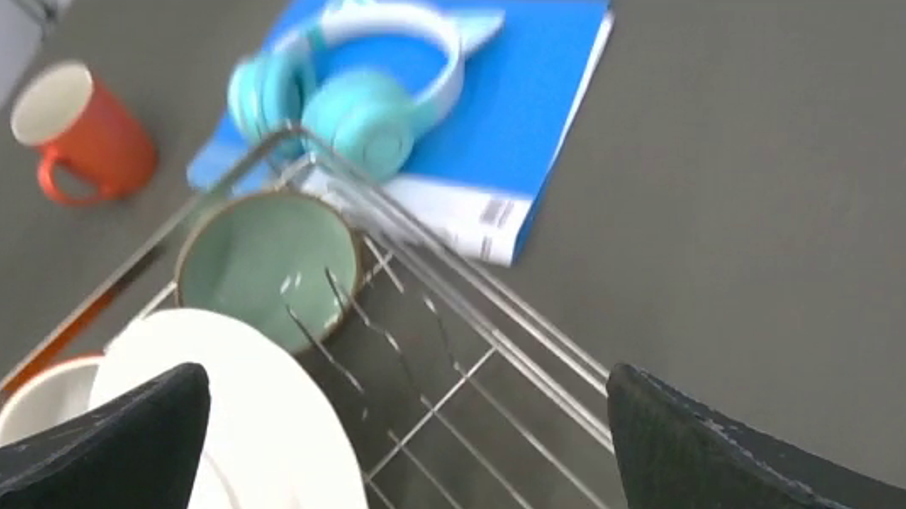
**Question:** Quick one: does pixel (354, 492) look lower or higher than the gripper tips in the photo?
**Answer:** Lower.

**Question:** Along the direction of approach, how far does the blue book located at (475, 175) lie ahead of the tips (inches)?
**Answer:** Roughly 12.2in.

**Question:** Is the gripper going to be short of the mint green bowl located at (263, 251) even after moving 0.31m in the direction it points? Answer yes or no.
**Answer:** No.

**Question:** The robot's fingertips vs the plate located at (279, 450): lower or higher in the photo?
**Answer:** Higher.

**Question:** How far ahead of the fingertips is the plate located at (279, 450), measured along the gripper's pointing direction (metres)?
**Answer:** Roughly 0.067m.

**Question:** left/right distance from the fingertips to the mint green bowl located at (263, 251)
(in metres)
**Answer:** 0.096m left.

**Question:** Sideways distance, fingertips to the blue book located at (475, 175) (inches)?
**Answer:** 1.7in right.

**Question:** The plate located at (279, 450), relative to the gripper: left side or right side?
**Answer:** Left.

